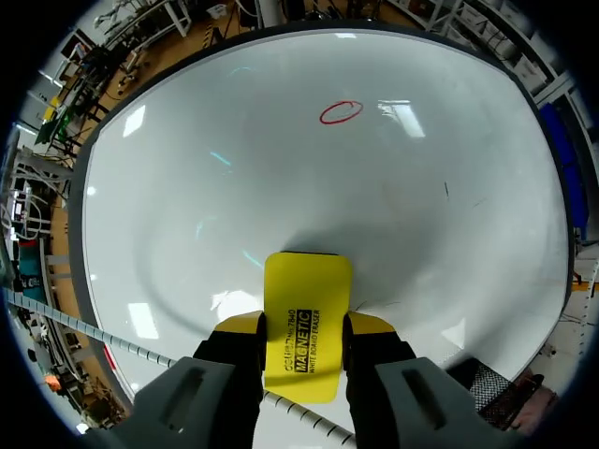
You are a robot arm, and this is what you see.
How far apart are the yellow eraser located at 308,299 and pixel 215,119 in real space, point to point? (Unit: centimetres) No need to be exact.
17
How far apart are pixel 329,115 and pixel 265,299 in real space, point to point? (Unit: centimetres) No need to be exact.
14
How far apart are pixel 226,309 and pixel 148,164 in real space, point to point? (Unit: centimetres) No need to be exact.
16
How far apart are pixel 148,311 and pixel 390,274 in real space, point to point? (Unit: centimetres) No need to be exact.
22
Who is nearer to the camera, the yellow eraser located at 308,299 or pixel 148,311?
yellow eraser located at 308,299
Need to know if pixel 329,115 is further from the camera than pixel 265,299.
yes
What's the depth of pixel 215,119 in this frame? (Unit: centimetres) No need to be exact.
15
